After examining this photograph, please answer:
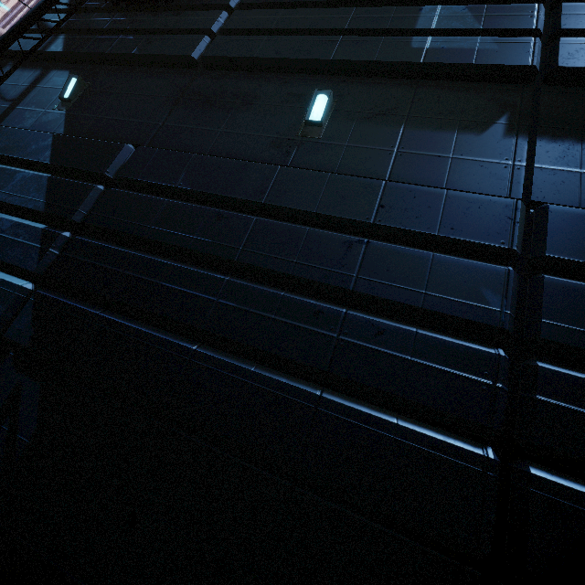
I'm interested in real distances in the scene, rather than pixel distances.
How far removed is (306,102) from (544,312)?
4673 millimetres

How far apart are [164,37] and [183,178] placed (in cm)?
437

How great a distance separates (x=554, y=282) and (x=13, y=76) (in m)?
11.8

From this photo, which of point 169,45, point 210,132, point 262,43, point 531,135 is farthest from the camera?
point 169,45

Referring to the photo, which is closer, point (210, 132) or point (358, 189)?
point (358, 189)

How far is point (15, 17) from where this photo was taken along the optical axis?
27.1 feet

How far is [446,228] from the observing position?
11.3 feet

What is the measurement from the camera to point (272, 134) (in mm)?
4879

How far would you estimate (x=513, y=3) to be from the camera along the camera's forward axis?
5.00m

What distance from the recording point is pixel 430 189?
3680 millimetres

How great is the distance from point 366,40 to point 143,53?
183 inches

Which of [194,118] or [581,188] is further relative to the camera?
[194,118]

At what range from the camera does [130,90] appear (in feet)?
20.2

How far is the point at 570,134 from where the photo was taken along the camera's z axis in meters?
3.91

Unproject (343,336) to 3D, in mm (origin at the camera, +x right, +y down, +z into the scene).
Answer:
(541, 473, 3119)

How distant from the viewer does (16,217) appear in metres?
5.12

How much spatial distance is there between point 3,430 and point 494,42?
8.76 metres

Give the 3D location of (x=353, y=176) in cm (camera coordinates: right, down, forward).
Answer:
(82, -157, 396)

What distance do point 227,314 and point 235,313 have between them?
0.10 metres

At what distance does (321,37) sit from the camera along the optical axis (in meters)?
5.41

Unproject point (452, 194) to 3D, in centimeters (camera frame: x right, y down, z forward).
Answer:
(197, -121, 360)

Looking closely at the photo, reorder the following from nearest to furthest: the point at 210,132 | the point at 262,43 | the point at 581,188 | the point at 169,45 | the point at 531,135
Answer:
the point at 581,188
the point at 531,135
the point at 210,132
the point at 262,43
the point at 169,45
